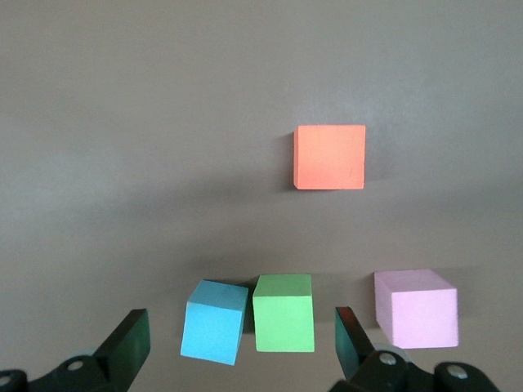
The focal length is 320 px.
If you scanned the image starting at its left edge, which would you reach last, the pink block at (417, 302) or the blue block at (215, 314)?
The pink block
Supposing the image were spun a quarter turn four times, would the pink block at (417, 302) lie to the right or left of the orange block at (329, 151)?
Right
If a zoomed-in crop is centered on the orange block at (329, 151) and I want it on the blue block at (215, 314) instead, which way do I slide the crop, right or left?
Left
